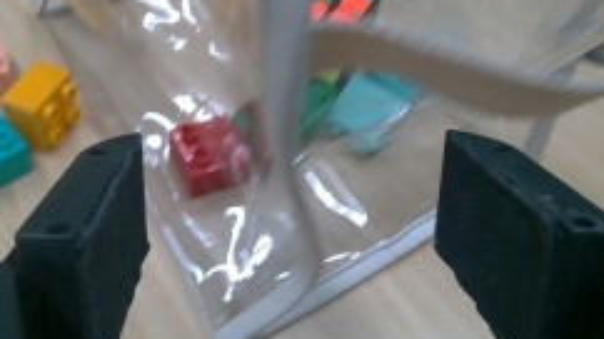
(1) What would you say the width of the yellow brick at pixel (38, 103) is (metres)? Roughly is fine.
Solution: Roughly 0.03 meters.
